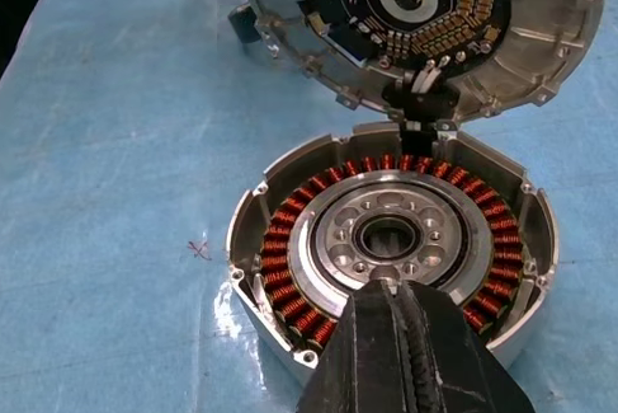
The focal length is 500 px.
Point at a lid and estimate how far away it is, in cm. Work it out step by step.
Pixel: (452, 32)
Opposite edges: (262, 33), (594, 33)
Apparent size = 594 - 262 = 332 px
Actual size ~ 8.7 cm
Distance = focal length * actual size / apparent size = 500 * 8.7 / 332 = 13.1 cm
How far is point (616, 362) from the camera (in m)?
0.15
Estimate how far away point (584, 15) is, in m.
0.11
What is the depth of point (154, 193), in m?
0.22
